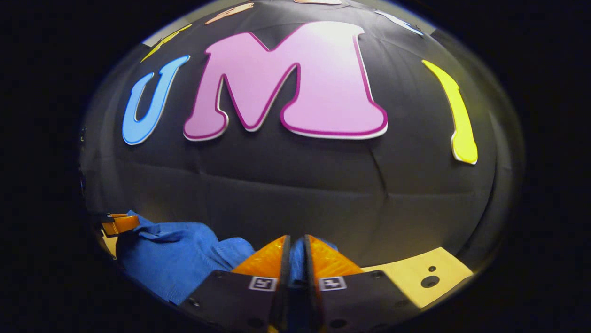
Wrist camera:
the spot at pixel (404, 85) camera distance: 155 mm.
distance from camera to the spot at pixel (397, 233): 202 mm.
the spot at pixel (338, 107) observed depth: 176 mm.
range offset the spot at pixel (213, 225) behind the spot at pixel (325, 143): 62 mm.
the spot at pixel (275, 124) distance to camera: 196 mm.
